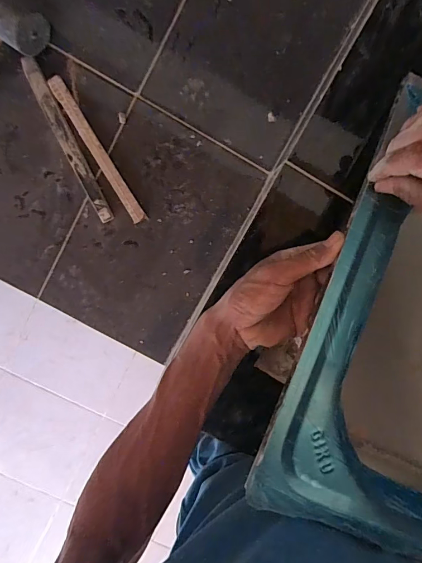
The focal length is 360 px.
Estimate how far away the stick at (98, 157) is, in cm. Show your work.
Edges: (51, 77), (141, 221)
Real size ~ 21.3 cm
Size in the image = sqrt((141 - 51)**2 + (221 - 77)**2) = 170 px
Depth = focal length * real size / size in the image = 360 * 21.3 / 170 = 45.1 cm
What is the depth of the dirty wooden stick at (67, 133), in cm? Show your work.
Edges: (24, 56), (107, 222)
Real size ~ 23.1 cm
Size in the image = sqrt((107 - 24)**2 + (222 - 56)**2) = 186 px
Depth = focal length * real size / size in the image = 360 * 23.1 / 186 = 44.7 cm
